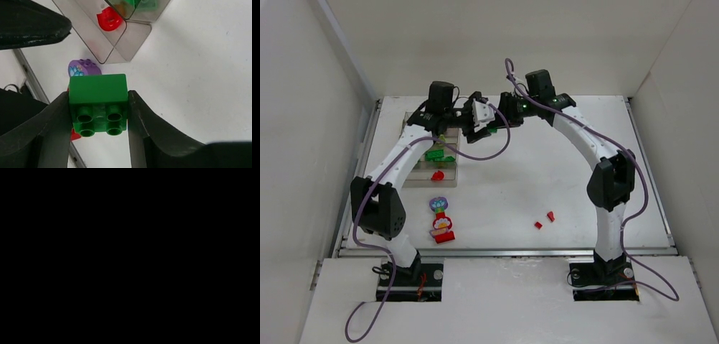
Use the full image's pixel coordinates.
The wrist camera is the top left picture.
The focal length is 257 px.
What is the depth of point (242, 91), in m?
0.30
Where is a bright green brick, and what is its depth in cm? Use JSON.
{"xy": [98, 104], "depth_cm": 13.6}
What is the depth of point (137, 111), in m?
0.11
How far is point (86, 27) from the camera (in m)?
0.49
